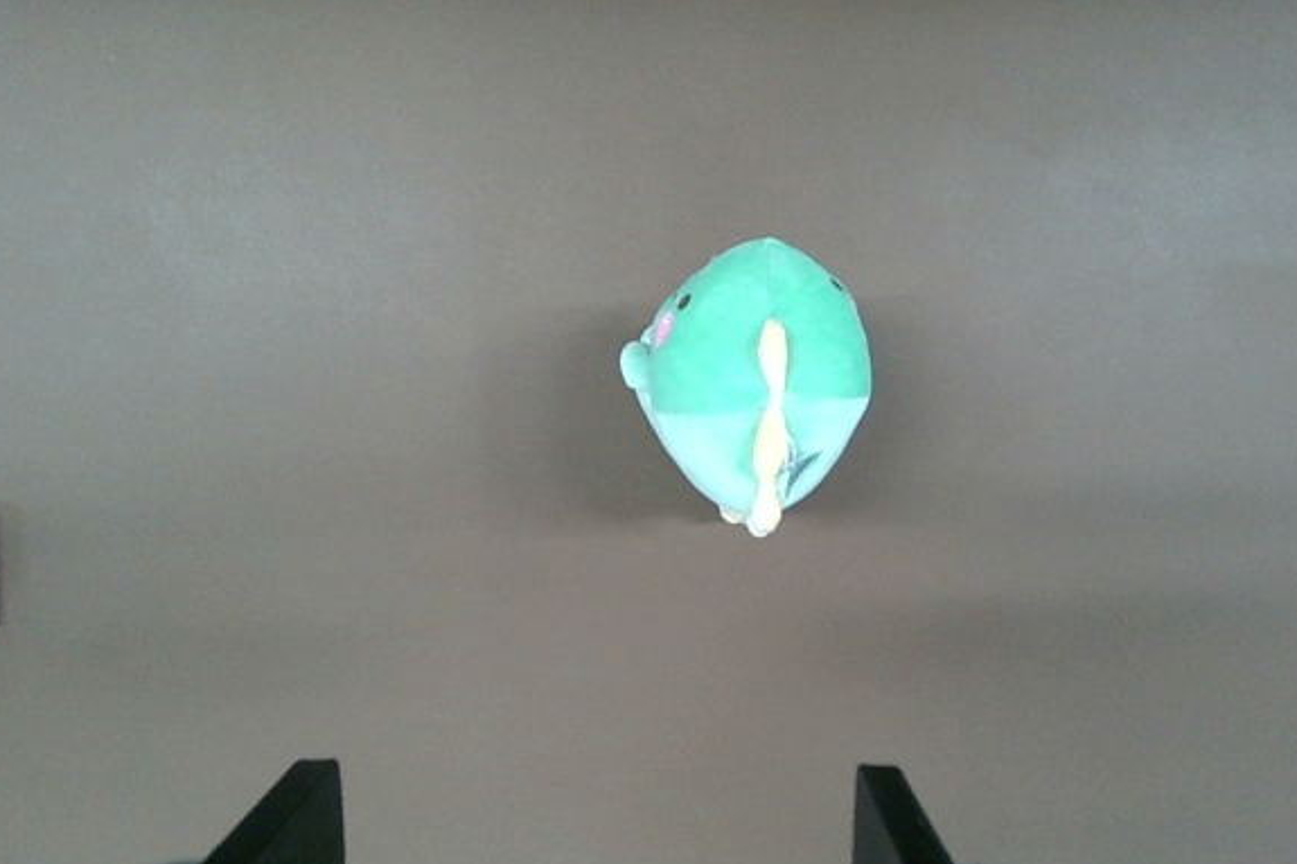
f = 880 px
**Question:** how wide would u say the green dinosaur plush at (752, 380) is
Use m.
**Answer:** The physical width of the green dinosaur plush at (752, 380) comes out to 0.110 m.

